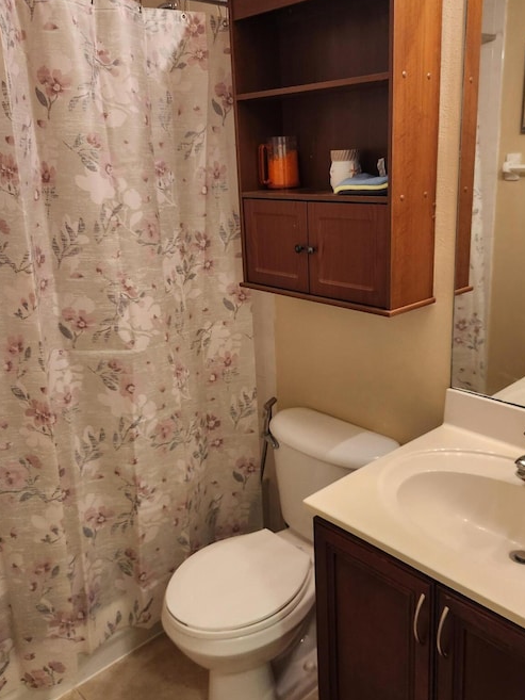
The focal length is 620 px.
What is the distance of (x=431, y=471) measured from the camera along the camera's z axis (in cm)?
144

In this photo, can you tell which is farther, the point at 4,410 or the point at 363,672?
the point at 4,410

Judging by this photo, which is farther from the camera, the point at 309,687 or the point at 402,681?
the point at 309,687

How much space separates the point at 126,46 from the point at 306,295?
0.81 meters

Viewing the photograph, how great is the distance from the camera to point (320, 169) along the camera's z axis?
1.74 meters

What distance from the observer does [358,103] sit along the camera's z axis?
62.5 inches

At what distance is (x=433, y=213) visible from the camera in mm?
1502

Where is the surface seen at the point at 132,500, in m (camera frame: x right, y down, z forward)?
(-0.39, 0.46, 1.91)

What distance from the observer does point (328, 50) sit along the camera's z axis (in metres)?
1.61

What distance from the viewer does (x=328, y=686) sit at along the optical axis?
1.47m

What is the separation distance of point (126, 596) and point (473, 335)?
1366 millimetres

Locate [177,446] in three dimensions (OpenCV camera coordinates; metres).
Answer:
(-0.27, 0.30, 1.95)

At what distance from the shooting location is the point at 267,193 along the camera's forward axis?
1661mm

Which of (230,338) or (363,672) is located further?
(230,338)

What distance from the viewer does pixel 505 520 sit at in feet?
4.51

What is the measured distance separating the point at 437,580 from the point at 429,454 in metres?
0.41

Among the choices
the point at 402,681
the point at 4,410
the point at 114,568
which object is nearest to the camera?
the point at 402,681

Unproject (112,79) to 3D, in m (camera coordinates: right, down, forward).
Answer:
(-0.39, -0.71, 1.60)

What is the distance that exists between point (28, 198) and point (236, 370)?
33.4 inches

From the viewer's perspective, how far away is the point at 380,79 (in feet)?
4.39

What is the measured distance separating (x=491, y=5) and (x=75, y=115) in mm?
1020

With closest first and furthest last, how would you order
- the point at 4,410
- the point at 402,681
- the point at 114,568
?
the point at 402,681
the point at 4,410
the point at 114,568

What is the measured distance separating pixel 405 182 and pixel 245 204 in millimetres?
507
